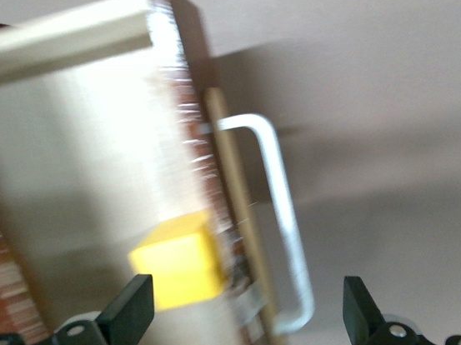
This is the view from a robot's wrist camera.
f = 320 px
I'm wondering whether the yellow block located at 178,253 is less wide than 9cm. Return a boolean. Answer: True
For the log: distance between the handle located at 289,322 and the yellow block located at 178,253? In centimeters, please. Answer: The distance is about 9.6cm.
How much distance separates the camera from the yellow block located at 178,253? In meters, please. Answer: Somewhere near 0.218m.
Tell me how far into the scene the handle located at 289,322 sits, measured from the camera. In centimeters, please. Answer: It's 23.6cm away.
